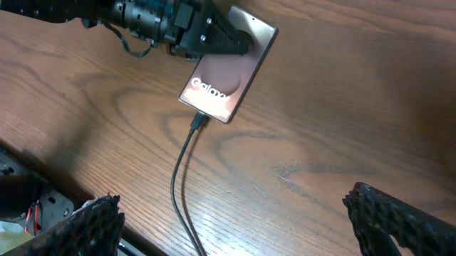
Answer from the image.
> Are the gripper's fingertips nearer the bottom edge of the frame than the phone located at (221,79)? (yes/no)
yes
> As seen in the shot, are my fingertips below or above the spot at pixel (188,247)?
above
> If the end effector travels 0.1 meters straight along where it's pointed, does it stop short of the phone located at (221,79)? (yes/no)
yes
